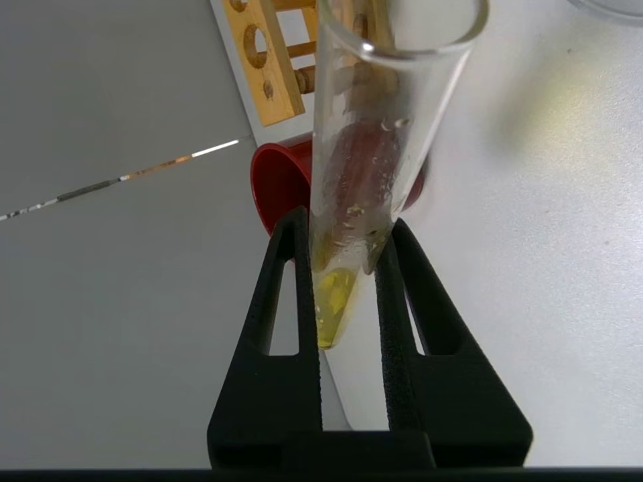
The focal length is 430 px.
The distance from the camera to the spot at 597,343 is 24 cm.
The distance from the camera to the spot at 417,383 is 8 cm.
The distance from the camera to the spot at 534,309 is 27 cm.
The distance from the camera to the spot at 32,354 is 37 cm.
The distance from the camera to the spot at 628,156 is 20 cm.
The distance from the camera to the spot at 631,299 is 22 cm.
